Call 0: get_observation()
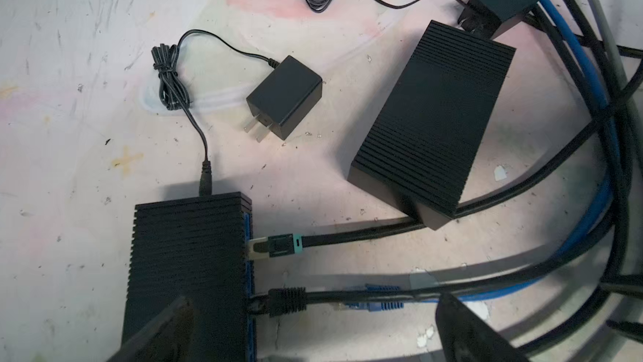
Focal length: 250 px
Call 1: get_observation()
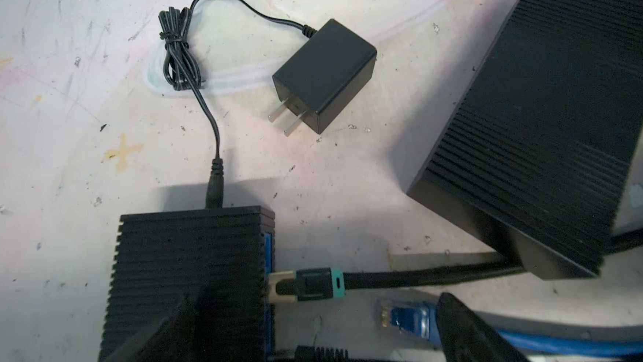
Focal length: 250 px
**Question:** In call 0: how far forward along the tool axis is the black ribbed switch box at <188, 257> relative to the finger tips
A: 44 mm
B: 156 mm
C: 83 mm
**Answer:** A: 44 mm

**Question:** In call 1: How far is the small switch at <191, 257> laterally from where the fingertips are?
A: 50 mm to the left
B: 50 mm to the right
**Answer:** A: 50 mm to the left

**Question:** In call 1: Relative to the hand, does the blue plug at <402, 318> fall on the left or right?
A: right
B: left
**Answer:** A: right

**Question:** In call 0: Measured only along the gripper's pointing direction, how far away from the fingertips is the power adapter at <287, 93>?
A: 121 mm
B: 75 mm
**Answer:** A: 121 mm

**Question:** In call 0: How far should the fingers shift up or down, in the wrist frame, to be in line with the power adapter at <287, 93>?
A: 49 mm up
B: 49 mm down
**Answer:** A: 49 mm up

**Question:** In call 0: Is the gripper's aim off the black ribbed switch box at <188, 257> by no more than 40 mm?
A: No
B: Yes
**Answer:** A: No

